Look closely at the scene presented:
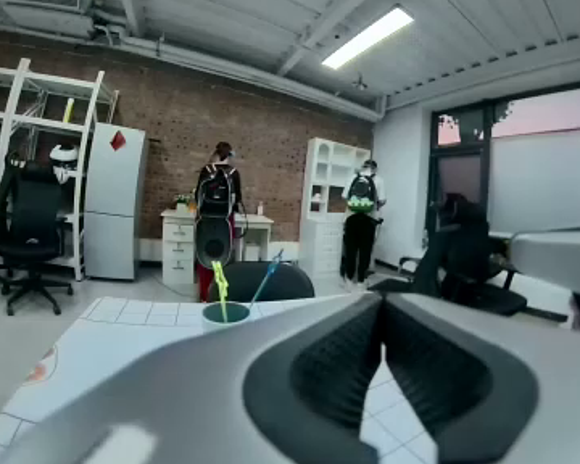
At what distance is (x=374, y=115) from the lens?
3362mm

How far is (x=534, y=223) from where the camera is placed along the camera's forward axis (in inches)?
74.33

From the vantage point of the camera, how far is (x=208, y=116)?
2992 millimetres

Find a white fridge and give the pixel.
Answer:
[115, 200]

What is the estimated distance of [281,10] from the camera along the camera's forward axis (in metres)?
1.88

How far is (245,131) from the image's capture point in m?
3.19

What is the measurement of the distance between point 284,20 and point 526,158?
326.0 centimetres

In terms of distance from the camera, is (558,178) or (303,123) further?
(303,123)

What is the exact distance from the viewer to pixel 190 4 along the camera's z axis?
6.211ft

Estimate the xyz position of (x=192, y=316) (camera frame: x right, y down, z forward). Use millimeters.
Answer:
(-243, 209, 628)

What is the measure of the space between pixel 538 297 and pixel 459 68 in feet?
9.70

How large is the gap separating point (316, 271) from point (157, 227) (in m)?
2.03

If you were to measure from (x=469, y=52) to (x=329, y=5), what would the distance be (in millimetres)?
1688

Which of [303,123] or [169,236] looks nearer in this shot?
[169,236]

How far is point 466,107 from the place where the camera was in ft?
8.04

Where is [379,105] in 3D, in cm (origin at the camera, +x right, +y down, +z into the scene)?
(139.3, -208.8, 345.8)

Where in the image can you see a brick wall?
(186, 124)

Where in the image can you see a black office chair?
(28,219)

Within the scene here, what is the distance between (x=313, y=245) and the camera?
3.23 metres
